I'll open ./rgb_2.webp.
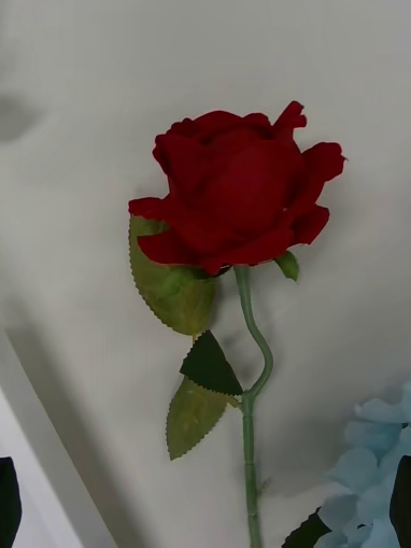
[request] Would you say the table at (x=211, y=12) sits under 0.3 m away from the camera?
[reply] yes
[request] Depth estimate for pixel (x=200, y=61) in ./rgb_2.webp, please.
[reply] around 0.22 m
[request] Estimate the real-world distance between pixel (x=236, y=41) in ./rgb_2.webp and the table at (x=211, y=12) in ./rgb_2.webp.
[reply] around 0.02 m
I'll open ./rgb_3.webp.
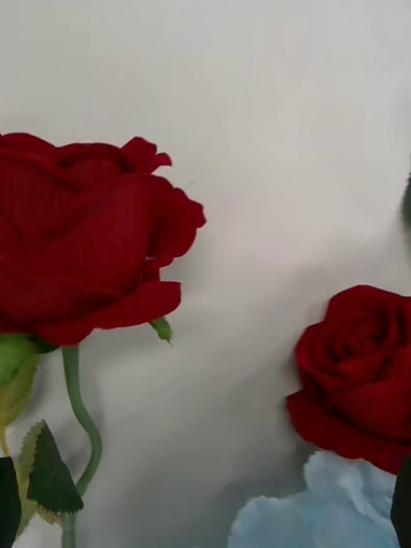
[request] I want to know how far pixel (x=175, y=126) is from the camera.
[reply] around 0.20 m
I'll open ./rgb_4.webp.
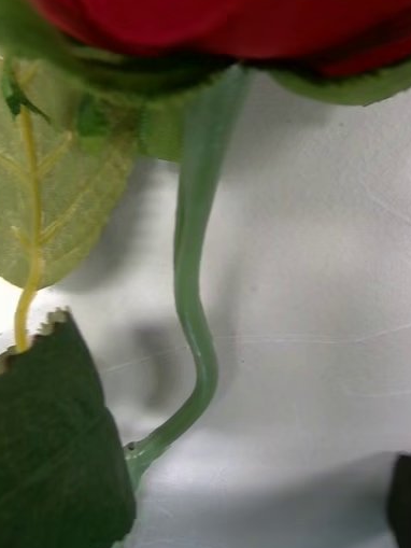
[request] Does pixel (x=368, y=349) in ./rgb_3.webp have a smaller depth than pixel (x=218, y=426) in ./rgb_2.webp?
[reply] yes
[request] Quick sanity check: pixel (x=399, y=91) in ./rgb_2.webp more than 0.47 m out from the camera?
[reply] no
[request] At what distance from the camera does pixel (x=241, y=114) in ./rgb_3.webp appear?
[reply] around 0.21 m
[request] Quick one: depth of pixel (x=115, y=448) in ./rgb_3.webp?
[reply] around 0.19 m
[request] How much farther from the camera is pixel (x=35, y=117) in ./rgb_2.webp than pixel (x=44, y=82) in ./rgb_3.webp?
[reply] 0.05 m
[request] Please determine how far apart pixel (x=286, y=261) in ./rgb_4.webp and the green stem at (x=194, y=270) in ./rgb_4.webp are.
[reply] around 0.02 m
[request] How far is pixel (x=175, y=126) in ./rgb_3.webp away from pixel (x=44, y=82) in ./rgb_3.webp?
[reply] around 0.06 m
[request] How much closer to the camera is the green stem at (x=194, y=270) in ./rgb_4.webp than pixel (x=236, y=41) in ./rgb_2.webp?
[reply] 0.12 m
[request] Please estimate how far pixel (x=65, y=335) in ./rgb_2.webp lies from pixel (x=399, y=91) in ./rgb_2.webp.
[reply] around 0.22 m
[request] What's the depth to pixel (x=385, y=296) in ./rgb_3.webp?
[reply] around 0.20 m
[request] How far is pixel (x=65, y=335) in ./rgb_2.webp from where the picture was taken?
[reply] around 0.24 m
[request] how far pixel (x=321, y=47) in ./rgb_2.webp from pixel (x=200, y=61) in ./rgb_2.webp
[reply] around 0.06 m
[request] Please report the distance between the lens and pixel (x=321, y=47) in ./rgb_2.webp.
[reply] around 0.21 m
